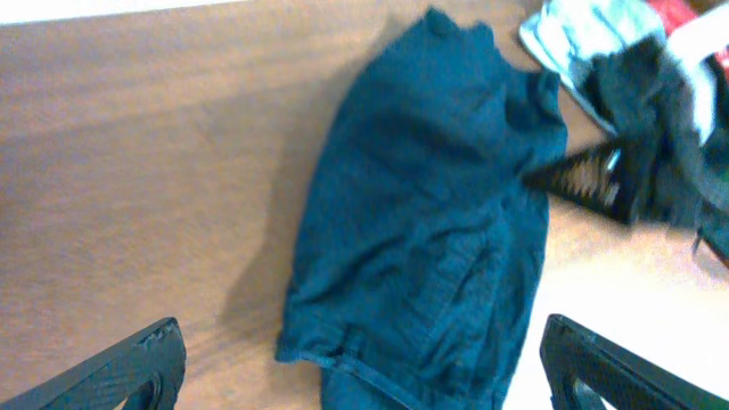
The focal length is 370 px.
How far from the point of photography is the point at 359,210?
1.273 ft

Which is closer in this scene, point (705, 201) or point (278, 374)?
point (705, 201)

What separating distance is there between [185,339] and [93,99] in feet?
0.886

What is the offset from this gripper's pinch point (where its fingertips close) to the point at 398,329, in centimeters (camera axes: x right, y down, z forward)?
(3.1, 8.3, 25.3)

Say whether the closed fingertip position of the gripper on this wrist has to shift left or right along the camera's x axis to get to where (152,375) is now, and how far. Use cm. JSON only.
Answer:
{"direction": "left", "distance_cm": 4.7}

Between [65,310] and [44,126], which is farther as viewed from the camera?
[44,126]

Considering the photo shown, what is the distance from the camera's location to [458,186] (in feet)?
1.382

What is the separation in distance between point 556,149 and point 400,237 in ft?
0.825

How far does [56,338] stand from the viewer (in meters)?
0.304

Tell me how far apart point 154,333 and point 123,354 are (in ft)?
0.034

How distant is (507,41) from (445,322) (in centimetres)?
44.2

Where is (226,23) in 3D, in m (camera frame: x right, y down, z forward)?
(-0.175, -0.228, 0.459)

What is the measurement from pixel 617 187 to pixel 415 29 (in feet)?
1.177

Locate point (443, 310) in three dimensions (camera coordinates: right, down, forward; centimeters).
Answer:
(7.6, 10.2, 36.2)

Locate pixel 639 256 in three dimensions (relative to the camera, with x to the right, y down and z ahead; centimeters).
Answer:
(35.2, 6.6, 47.2)

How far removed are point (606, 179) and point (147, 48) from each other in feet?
1.570

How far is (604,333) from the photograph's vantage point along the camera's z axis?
1.377ft

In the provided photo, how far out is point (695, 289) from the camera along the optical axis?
472 millimetres

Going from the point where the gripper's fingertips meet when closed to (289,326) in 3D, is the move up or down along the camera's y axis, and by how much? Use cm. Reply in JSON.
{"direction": "down", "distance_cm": 7.6}

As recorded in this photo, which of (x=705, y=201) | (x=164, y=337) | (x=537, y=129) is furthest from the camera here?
(x=537, y=129)

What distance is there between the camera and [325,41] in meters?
0.484

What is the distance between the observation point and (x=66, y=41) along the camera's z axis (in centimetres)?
40.2

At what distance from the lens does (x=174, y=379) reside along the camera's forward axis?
3.60 inches

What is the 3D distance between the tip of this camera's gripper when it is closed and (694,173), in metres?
0.244

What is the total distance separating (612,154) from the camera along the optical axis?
0.249 m

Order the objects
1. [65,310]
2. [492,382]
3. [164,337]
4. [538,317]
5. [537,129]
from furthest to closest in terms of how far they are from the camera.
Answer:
[537,129] → [538,317] → [492,382] → [65,310] → [164,337]

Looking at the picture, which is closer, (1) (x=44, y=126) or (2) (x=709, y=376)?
(1) (x=44, y=126)
